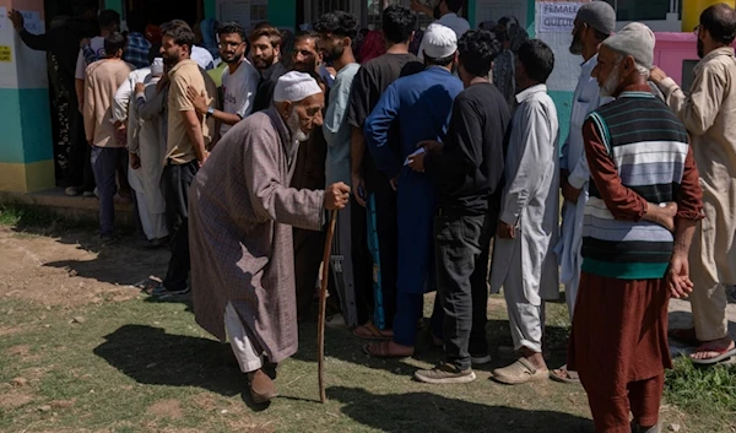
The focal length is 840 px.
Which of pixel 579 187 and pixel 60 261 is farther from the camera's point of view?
pixel 60 261

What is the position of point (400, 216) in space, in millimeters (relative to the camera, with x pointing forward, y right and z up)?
(4848, 188, 0)

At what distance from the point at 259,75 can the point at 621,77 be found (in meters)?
3.22

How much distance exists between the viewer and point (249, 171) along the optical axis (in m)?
4.15

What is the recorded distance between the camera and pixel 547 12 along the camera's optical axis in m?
7.63

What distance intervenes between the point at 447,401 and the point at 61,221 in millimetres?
5280

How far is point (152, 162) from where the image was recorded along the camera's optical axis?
6.80 metres

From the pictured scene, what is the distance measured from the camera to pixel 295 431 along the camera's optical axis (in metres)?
4.09

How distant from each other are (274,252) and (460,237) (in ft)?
3.29

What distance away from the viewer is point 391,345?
4992mm

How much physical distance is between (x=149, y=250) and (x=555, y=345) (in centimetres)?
384

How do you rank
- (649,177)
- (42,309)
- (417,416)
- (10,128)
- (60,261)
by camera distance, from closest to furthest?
(649,177), (417,416), (42,309), (60,261), (10,128)

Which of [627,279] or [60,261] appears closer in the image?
[627,279]

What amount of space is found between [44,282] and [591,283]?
15.0 feet

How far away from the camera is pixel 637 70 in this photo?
3543 millimetres

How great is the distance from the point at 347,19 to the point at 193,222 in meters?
1.75

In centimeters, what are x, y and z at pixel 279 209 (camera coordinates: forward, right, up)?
(407, -43, 4)

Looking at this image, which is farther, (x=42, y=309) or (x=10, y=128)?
(x=10, y=128)

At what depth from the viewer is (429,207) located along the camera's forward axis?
4.76m

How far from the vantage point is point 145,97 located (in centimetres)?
656

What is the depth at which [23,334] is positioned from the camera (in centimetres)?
543

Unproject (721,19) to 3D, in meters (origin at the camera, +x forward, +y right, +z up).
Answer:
(4.60, 1.94, 1.08)

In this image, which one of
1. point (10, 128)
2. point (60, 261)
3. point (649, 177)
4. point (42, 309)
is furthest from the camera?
point (10, 128)
